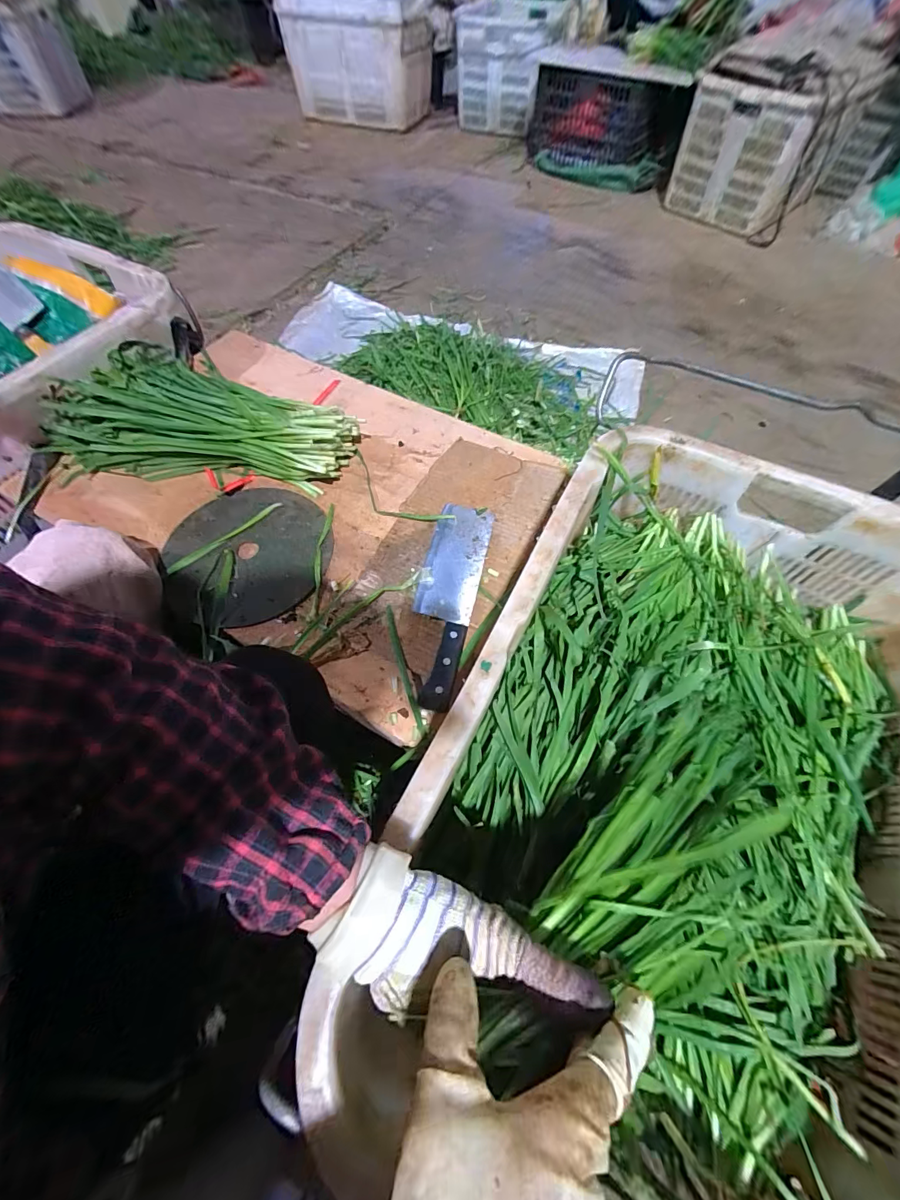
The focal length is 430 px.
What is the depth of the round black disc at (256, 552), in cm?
54.7
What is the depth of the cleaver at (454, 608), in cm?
50.4
